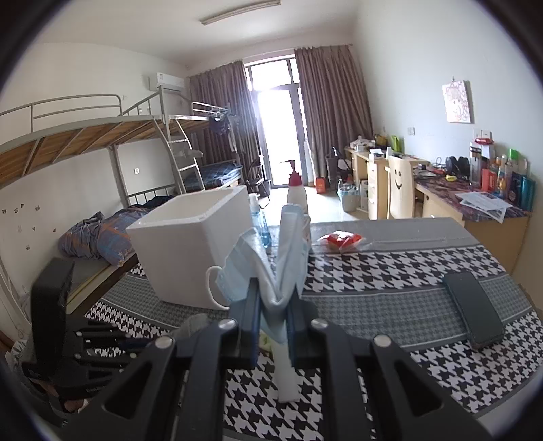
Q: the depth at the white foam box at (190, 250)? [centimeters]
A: About 27 centimeters.
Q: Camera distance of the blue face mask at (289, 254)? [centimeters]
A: About 12 centimeters.
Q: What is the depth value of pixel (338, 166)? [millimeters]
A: About 2990 millimeters.
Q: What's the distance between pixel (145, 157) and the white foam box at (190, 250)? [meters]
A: About 3.10 meters.
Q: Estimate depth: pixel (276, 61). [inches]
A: About 118 inches.
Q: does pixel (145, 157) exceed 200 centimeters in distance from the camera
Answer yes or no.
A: Yes.
